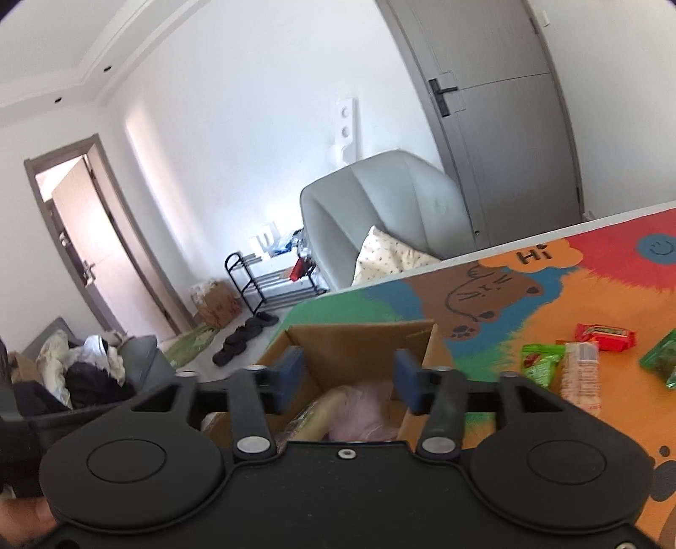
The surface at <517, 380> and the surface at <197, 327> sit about 2.97 m from each other.
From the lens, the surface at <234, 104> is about 1.77 m away.
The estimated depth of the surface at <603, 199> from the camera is 1.28 m.
